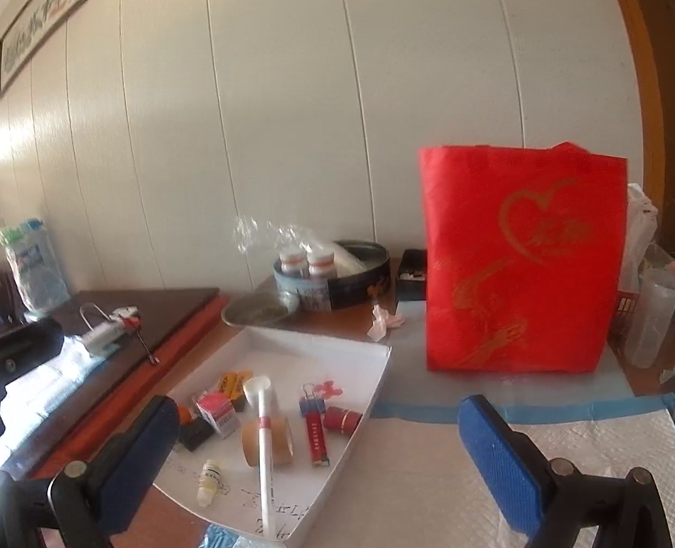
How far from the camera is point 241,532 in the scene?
206 millimetres

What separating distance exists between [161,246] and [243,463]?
943 mm

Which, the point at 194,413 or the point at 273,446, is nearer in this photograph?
the point at 273,446

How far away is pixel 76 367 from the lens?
63.0cm

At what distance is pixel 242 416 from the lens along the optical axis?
39.3 centimetres

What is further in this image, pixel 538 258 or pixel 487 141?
pixel 487 141

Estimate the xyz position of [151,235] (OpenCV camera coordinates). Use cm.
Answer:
(-65.2, -14.7, 104.2)

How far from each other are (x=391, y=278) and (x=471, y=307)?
0.374 m

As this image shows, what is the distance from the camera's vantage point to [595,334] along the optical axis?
331mm

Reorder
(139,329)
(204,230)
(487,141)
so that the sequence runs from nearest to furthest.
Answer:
(487,141) → (139,329) → (204,230)

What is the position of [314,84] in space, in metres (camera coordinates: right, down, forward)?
(-0.052, -0.476, 0.737)

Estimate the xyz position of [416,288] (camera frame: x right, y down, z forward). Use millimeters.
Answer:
(145, 26, 599)

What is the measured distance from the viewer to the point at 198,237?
996 millimetres

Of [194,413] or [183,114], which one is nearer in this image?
[194,413]

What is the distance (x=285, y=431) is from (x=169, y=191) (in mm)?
918

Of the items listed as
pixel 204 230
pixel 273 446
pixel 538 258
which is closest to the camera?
pixel 273 446

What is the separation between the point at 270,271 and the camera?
975 millimetres

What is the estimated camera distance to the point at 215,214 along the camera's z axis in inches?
37.38

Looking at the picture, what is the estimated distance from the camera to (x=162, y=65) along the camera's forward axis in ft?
2.591

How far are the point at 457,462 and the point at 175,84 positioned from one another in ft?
3.666

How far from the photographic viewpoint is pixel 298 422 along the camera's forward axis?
14.95 inches

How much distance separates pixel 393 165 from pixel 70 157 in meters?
1.298

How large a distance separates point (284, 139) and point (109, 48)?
83.7 cm
